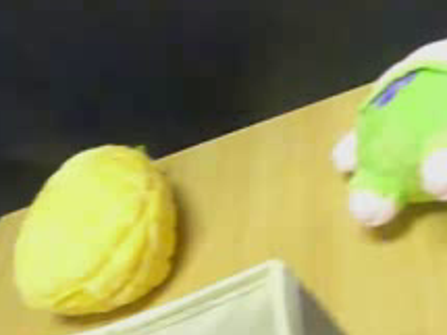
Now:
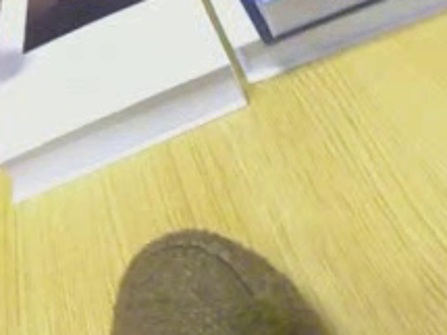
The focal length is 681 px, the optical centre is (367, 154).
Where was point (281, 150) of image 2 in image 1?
out of view
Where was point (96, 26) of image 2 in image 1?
out of view
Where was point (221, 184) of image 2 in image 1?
out of view
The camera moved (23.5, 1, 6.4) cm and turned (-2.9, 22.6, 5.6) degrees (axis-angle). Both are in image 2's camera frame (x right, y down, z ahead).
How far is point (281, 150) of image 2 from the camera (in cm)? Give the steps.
Same point in image 1: out of view, so can't triangulate
Estimated depth ≈ 37.1 cm
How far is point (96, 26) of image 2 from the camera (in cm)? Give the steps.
Same point in image 1: out of view, so can't triangulate
Estimated depth ≈ 45.5 cm
